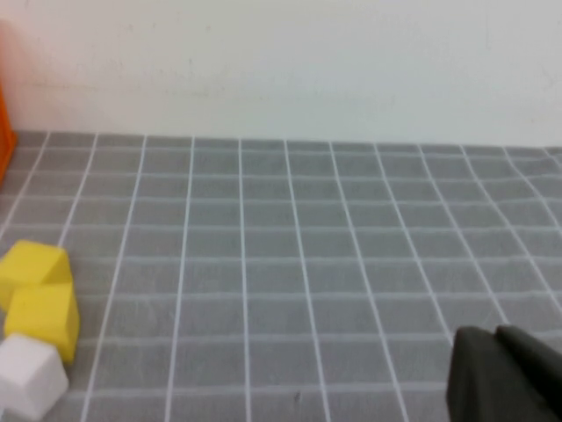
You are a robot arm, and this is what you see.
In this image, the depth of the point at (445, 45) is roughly 21.6 inches.
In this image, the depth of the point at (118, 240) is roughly 17.7 inches.
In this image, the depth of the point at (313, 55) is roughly 21.3 inches.
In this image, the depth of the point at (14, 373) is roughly 11.8 inches.
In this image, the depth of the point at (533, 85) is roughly 23.2 inches.
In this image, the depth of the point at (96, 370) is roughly 13.7 inches.
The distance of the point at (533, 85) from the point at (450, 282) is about 10.9 inches.
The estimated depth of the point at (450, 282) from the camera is 17.8 inches.
